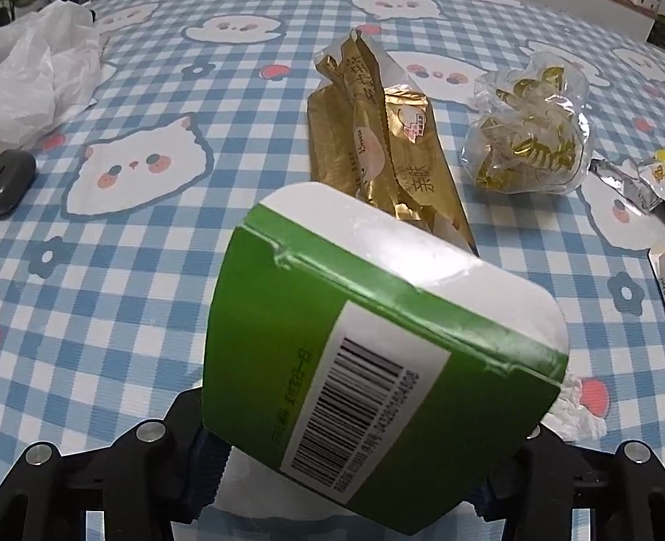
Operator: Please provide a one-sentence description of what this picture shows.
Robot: A black gripper holds a green and white box with a barcode above a blue and white checked tablecloth, on which crumpled wrappers and a white plastic bag are lying.
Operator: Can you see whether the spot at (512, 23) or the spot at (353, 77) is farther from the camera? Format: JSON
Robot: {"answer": "spot at (512, 23)"}
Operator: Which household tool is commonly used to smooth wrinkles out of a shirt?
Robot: A clothes iron.
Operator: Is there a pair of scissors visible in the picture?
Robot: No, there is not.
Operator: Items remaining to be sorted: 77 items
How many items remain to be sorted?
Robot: There are 77 items remaining to be sorted.
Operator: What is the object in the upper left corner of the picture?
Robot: A white plastic bag.
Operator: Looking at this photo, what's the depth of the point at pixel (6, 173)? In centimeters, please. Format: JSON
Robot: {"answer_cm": 20.5}
